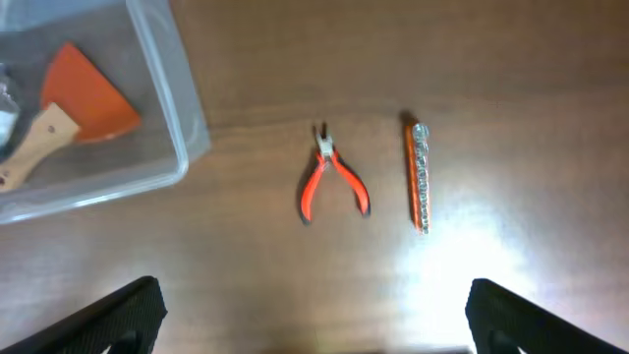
From the wrist camera's view, which side of the spatula located at (88, 114) faces toward the gripper: right or left?
right
If image x increased to the left instead, would the x of the pliers located at (328, 156) minus the x of the spatula located at (88, 114) be positive or negative?
negative
For someone being photographed and looking back at this camera, is the container located at (123, 32) on their left or right?
right
